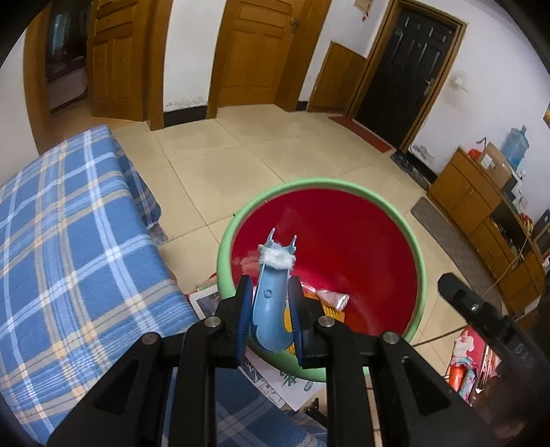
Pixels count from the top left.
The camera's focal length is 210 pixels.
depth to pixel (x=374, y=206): 27cm
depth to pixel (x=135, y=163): 99cm
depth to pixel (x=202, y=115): 141cm
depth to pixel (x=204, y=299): 40cm
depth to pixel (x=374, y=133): 227cm
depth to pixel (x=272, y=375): 32cm
